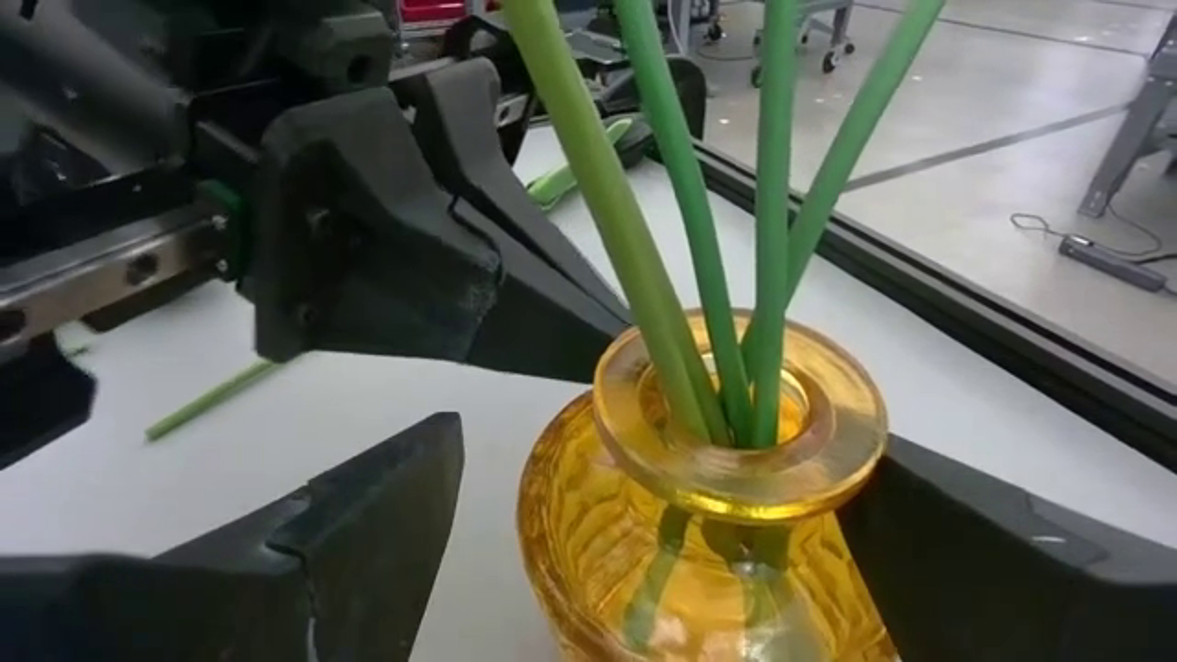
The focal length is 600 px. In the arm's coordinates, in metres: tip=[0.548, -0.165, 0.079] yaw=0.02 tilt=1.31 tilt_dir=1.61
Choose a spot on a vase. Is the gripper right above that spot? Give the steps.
Vase: at (725, 497)
Spot straight below the gripper: (648, 434)
Error right in the picture ≈ 0.010 m
Error up in the picture ≈ -0.023 m
Picture right, in the arm's axes = (cos(yaw), sin(yaw)) = (cos(0.02), sin(0.02)) = (1.000, 0.020)
Picture up, in the arm's axes = (-sin(yaw), cos(yaw)) = (-0.020, 1.000)
Move = error right × picture right + error up × picture up = 0.010 × (1.000, 0.020) + (-0.023) × (-0.020, 1.000) = (0.010, -0.023) m
New position = tip + move = (0.548, -0.165) + (0.010, -0.023) = (0.558, -0.188) m
Distance to move = √(0.010² + (-0.023)²) = 0.025 m
Lined up (within 0.02 m)? 0.025 ≥ 0.02, so no
